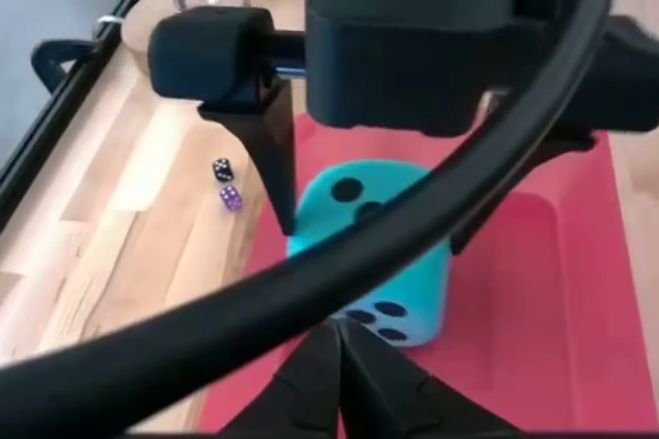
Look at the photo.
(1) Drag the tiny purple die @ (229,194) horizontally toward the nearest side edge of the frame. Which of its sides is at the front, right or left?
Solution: left
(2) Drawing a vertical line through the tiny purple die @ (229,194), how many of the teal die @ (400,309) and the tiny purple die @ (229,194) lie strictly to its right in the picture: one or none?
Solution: one
